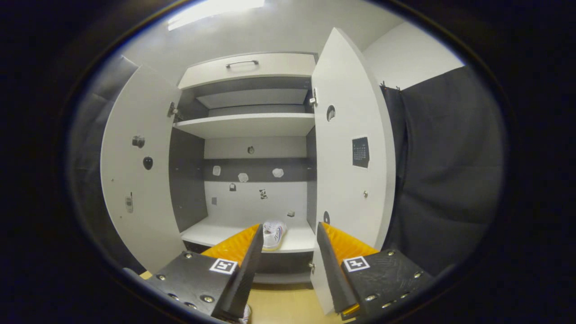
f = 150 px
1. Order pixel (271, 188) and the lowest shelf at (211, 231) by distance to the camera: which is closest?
the lowest shelf at (211, 231)
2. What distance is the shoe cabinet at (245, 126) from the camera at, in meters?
0.478 meters
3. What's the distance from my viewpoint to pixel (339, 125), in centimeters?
21.8 centimeters
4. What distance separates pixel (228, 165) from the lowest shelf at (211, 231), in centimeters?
35.4 centimeters
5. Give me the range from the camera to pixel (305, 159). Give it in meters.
0.666 meters
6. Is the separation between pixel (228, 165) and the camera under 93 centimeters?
yes
